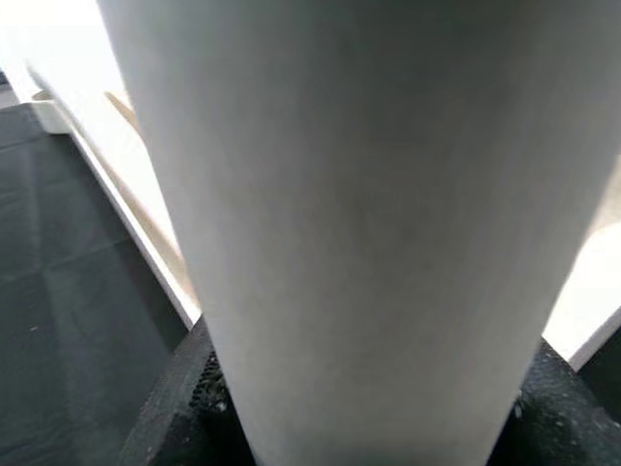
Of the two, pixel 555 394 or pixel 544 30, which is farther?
pixel 555 394

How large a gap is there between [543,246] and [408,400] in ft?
0.090

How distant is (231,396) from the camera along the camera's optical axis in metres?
0.061

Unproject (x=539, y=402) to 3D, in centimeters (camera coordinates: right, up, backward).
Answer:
(3.4, -2.5, -6.0)

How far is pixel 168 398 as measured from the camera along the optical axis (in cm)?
6.1

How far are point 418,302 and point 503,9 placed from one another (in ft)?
0.101

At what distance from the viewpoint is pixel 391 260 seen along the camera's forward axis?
0.046 meters

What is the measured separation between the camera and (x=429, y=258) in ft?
0.149

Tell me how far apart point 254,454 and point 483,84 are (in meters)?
0.061

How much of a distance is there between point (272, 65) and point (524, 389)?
0.059m

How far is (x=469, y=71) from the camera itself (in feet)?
0.119

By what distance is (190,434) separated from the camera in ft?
0.187

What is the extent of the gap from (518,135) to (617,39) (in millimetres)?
11

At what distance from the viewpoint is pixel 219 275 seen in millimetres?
53

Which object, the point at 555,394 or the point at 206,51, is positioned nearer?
the point at 206,51

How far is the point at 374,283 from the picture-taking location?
4.7 centimetres

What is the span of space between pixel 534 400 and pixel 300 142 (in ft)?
0.173

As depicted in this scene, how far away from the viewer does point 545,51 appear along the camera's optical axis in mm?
36

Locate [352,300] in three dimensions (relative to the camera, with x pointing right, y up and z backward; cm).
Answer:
(0.5, -0.8, -4.9)

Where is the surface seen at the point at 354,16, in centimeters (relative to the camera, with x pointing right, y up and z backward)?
(0.4, 1.8, -3.4)
